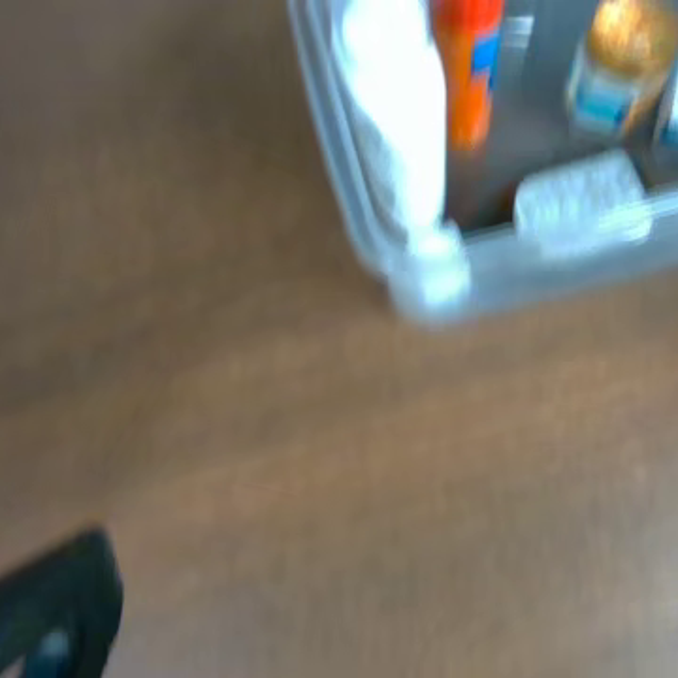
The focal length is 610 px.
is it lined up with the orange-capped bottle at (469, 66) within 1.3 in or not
nope

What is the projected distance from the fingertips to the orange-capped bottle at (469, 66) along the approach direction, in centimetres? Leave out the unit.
20.6

